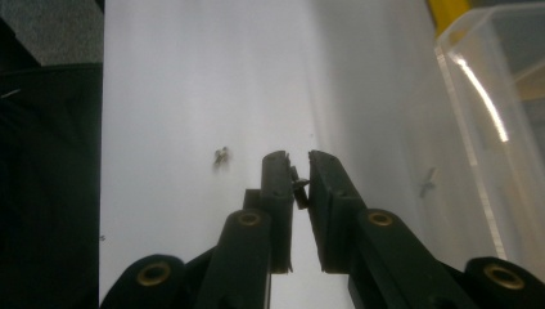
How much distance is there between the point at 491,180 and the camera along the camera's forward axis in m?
0.098

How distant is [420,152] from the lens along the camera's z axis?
199mm

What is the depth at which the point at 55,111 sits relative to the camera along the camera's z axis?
0.903 ft

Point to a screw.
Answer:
(298, 187)

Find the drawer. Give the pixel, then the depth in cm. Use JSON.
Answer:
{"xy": [494, 129], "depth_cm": 9.7}

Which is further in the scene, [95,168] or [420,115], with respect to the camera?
[95,168]

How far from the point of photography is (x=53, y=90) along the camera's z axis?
291mm

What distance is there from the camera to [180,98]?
0.199 meters

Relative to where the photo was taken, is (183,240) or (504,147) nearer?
(504,147)

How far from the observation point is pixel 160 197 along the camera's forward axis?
180 millimetres

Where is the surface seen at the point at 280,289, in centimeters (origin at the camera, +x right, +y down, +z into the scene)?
(0.5, 8.3, 17.1)

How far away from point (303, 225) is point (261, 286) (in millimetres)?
134

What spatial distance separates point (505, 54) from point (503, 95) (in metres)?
0.058

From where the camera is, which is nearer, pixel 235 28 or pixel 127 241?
pixel 127 241

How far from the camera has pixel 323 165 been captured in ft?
0.301

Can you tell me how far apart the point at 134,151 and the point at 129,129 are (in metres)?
0.016

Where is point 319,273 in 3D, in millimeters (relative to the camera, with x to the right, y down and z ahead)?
(30, 75, 175)

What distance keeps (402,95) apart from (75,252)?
0.303m

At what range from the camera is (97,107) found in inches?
11.13
